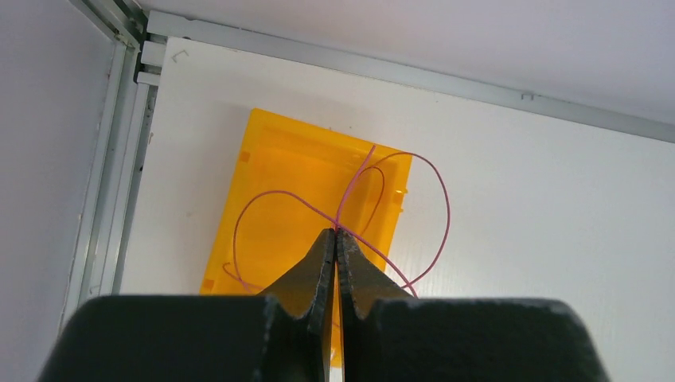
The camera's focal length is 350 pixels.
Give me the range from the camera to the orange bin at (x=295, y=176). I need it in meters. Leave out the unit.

0.317

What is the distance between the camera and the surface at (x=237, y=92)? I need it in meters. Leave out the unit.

0.317

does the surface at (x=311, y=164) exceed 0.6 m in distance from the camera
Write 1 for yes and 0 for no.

0

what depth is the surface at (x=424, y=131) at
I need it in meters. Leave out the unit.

0.340

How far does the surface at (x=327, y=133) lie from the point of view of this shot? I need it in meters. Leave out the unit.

0.247

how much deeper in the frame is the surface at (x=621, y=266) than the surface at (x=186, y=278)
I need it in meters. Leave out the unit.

0.062

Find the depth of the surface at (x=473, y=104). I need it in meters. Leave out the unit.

0.349

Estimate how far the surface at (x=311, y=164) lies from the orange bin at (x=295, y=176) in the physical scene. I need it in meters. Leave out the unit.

0.018

